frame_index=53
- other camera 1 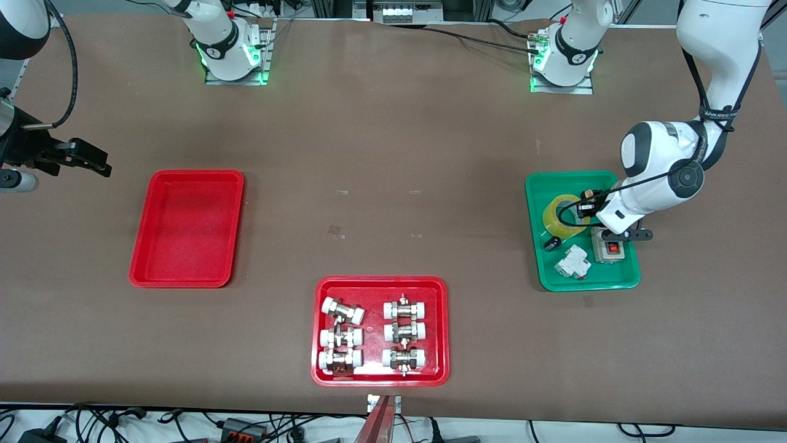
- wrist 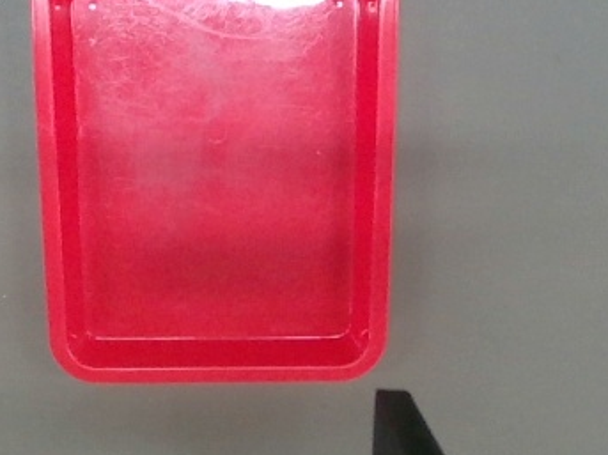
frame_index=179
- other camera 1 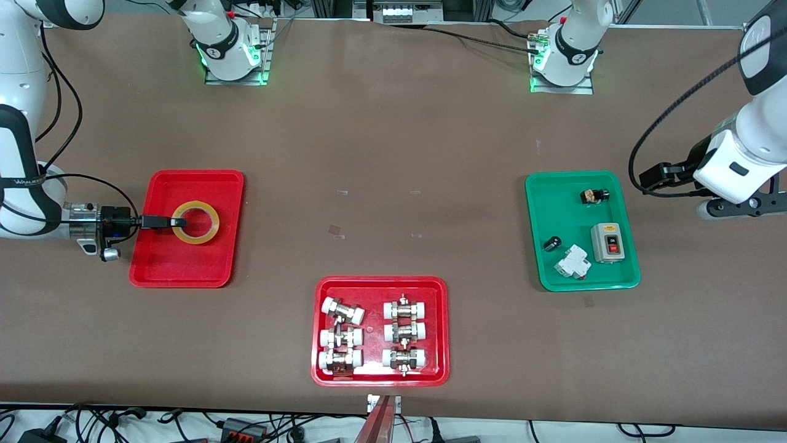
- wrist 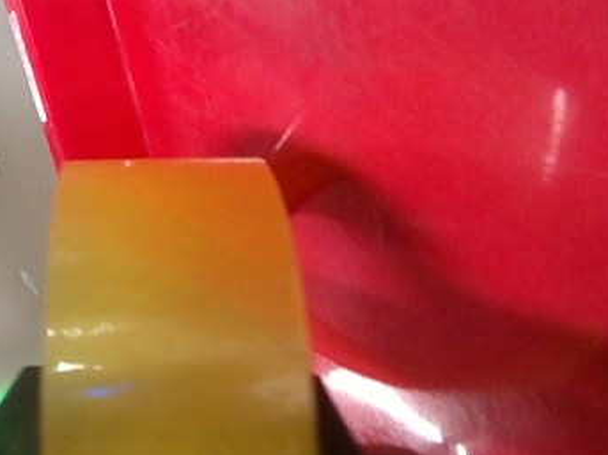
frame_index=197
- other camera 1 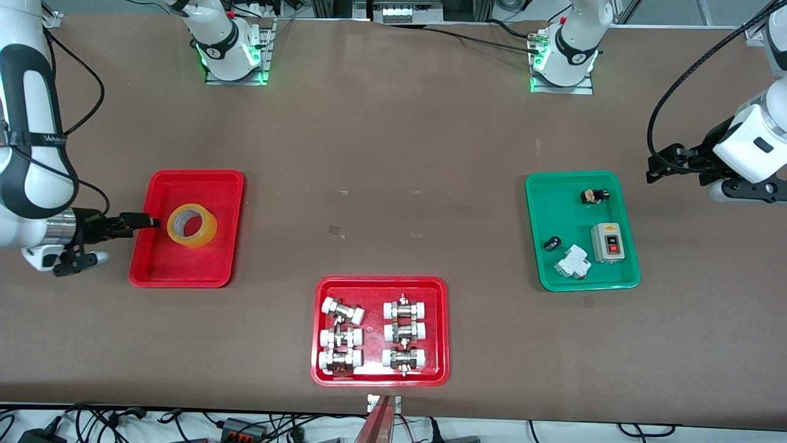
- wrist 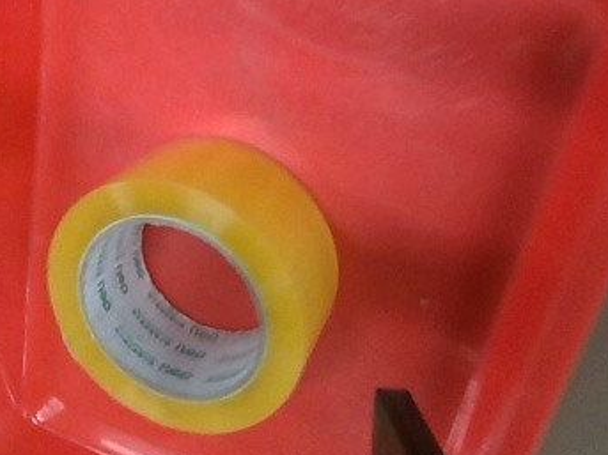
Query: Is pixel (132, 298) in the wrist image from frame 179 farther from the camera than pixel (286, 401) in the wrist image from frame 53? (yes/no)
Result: no
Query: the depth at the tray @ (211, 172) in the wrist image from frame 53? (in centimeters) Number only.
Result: 53.5
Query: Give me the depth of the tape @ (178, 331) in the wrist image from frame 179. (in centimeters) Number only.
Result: 12.1
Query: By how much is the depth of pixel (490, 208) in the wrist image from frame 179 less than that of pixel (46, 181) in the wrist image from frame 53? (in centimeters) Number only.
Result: 35.2
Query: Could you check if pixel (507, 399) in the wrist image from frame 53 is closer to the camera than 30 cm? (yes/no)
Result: no
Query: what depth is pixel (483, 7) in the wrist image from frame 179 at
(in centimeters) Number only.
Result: 12.2
